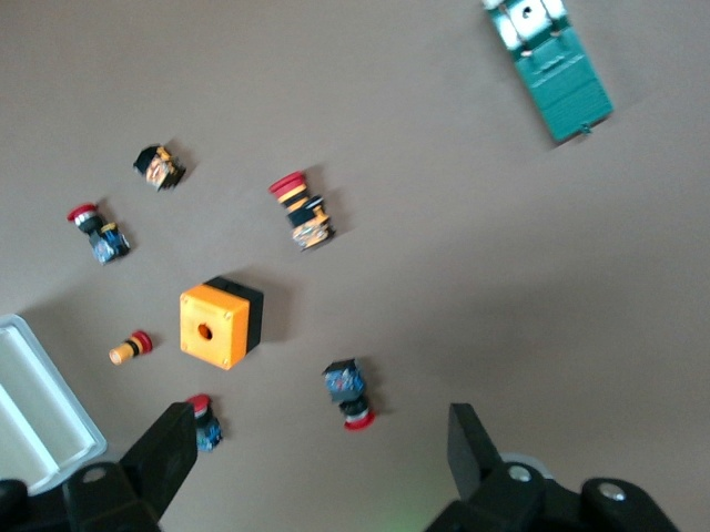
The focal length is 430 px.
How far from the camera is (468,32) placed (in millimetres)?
354

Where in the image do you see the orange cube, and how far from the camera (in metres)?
(219,324), 0.475 metres

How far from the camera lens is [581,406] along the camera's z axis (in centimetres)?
42.4

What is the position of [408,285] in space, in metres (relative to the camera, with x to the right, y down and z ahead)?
(0.053, 0.015, 0.449)

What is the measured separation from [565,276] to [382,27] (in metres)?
0.277

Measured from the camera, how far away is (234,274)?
0.528 m

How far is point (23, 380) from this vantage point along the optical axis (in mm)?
710

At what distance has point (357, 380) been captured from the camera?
1.603 feet

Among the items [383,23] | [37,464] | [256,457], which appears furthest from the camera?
[37,464]

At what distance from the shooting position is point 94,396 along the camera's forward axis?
73.1 centimetres

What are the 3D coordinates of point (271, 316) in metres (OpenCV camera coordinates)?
(-0.107, 0.056, 0.529)

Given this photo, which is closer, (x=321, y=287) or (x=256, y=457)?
(x=321, y=287)

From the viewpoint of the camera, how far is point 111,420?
0.737 m

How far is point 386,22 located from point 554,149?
0.182m

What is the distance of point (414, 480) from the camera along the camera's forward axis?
53.4cm

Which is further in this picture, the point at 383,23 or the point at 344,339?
the point at 344,339

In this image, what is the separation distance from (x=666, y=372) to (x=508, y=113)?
0.272m

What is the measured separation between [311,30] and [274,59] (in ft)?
0.155
